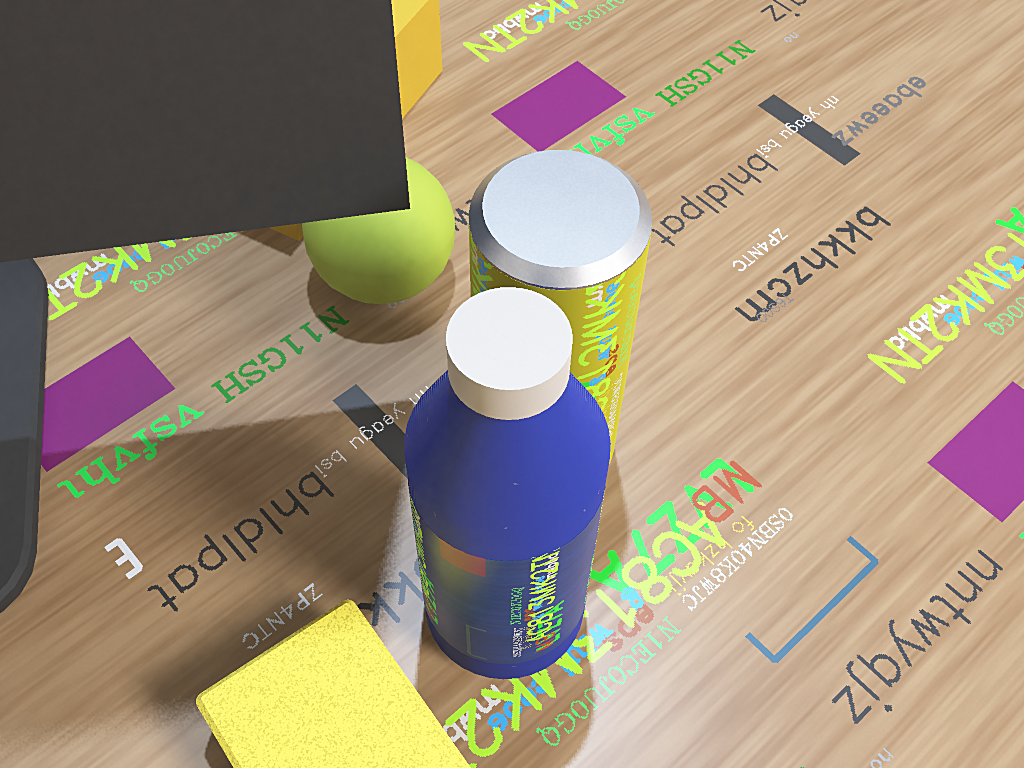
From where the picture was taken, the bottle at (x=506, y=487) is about 28.7 cm away.
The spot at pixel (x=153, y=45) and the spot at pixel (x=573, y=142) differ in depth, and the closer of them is the spot at pixel (x=153, y=45).
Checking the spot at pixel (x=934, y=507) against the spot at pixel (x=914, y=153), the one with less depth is the spot at pixel (x=934, y=507).
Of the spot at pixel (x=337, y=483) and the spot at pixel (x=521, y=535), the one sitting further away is the spot at pixel (x=337, y=483).
